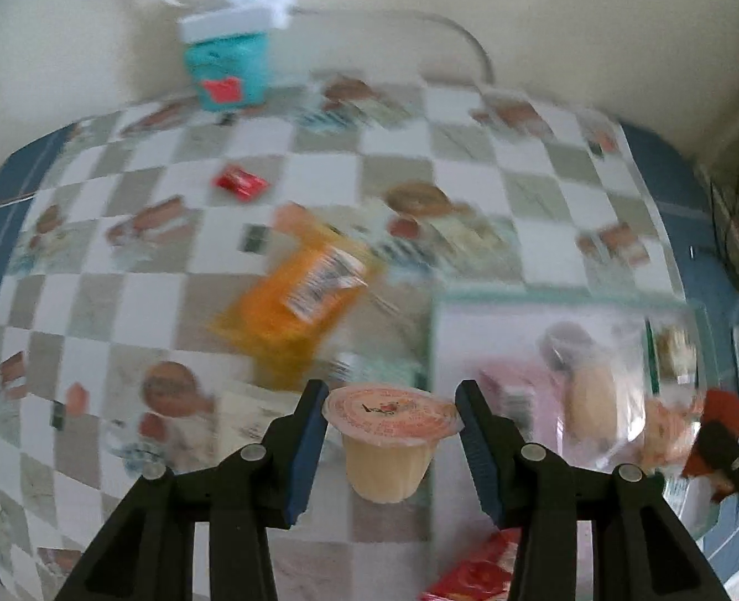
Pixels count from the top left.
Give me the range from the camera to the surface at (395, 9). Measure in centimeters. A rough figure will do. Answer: Roughly 27 centimetres.
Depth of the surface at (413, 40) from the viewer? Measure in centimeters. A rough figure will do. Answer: The depth is 31 centimetres.
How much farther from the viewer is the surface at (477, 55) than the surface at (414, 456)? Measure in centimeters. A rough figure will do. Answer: The surface at (477, 55) is farther by 22 centimetres.
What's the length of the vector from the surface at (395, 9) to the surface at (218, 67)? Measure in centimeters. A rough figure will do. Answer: Estimated: 20 centimetres.
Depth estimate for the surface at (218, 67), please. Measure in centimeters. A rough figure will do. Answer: I'd estimate 26 centimetres.
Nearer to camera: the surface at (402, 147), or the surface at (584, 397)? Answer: The closer one is the surface at (584, 397).
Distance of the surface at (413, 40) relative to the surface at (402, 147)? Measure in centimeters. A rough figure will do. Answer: approx 16 centimetres
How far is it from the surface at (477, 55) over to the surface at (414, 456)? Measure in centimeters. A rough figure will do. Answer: Around 43 centimetres, point to point.
